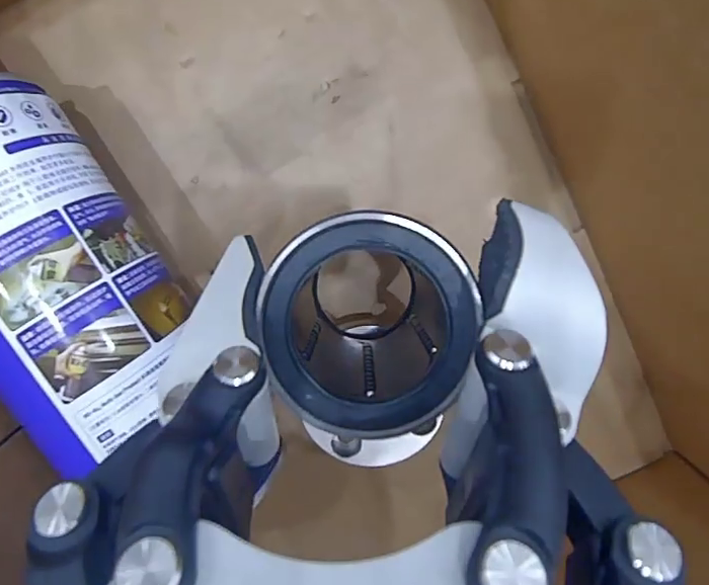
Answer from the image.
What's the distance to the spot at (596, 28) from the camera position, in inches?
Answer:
About 4.8 inches
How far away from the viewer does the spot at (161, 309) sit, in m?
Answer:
About 0.156 meters
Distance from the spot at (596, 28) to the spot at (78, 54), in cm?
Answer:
About 18.0 centimeters
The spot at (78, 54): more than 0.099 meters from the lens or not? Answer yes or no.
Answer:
Yes
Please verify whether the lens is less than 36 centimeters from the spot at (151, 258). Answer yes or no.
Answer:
Yes
